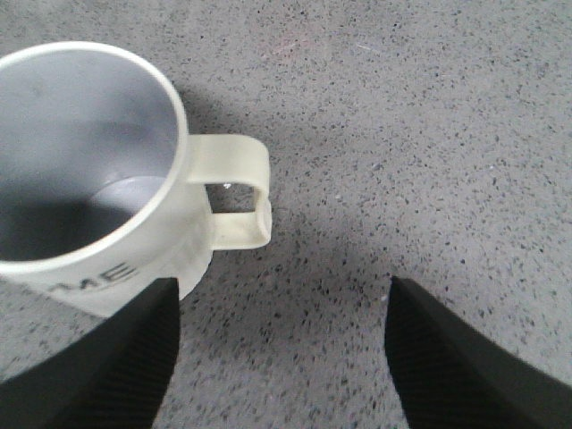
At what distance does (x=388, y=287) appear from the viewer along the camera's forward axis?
0.22 metres

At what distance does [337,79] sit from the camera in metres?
0.27

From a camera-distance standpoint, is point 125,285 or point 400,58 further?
point 400,58

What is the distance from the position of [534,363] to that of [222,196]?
0.17 m

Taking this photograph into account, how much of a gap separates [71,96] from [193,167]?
0.07 metres

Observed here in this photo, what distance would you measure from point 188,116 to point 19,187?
0.11 meters

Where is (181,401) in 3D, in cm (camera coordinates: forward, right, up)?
(19.8, -4.5, -8.8)

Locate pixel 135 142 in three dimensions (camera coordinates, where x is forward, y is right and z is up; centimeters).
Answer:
(20.5, -6.9, 2.9)

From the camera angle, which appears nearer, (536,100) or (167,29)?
(536,100)

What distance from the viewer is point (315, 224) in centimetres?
23.4

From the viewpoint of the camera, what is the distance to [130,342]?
8.2 centimetres

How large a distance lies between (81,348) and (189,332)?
5.40 inches

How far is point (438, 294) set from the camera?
0.22 metres

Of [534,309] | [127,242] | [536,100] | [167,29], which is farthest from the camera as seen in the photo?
[167,29]

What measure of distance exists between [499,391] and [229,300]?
6.43 inches

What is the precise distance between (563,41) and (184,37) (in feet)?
0.80

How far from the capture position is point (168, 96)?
147 millimetres

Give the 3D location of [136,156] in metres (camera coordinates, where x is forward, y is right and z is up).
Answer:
(0.220, -0.073, 0.024)

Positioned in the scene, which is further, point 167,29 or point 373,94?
point 167,29

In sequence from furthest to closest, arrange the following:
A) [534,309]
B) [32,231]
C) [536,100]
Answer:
[536,100]
[534,309]
[32,231]

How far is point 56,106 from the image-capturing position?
17.3cm

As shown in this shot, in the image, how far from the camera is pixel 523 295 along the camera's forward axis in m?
0.22

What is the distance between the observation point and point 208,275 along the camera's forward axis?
22.3cm
